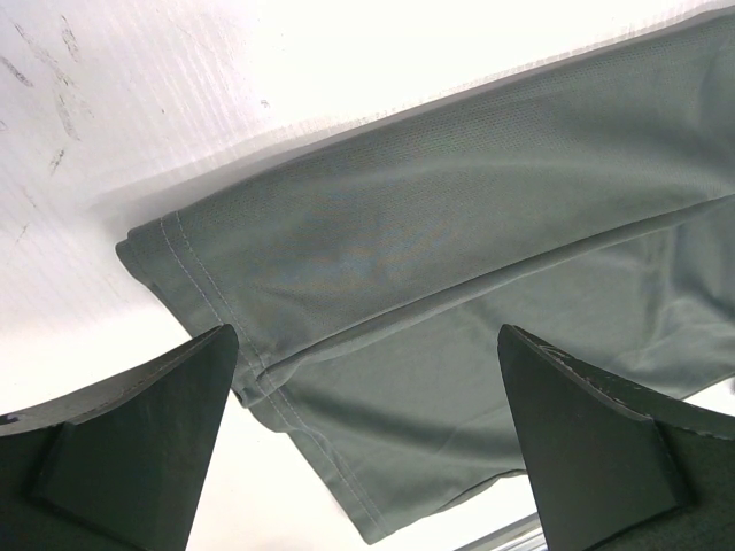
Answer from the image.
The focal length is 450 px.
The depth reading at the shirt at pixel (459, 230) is 224 millimetres.
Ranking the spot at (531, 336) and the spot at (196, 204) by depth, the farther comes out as the spot at (196, 204).
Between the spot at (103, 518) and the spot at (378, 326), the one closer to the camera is the spot at (103, 518).
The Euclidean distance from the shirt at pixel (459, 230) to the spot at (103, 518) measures 185 millimetres.
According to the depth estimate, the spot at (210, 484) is 275 millimetres from the camera.
